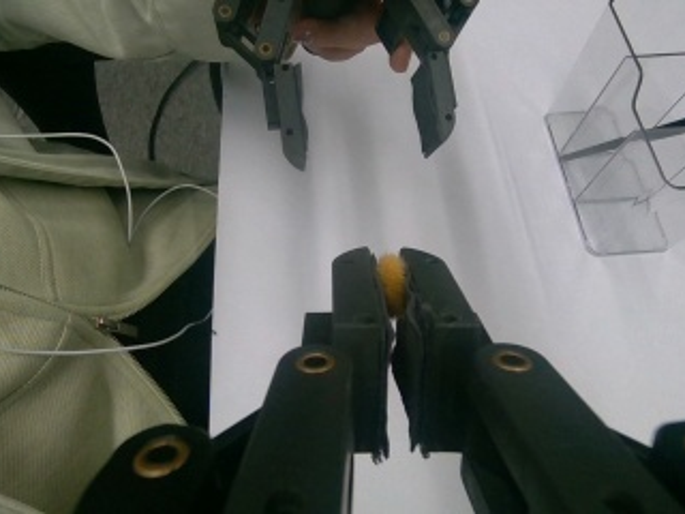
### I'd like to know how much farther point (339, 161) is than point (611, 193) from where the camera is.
6.2 cm

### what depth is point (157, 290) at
34.1 cm

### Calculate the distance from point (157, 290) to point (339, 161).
16.5 cm

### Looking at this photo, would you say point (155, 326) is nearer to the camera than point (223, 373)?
Nope

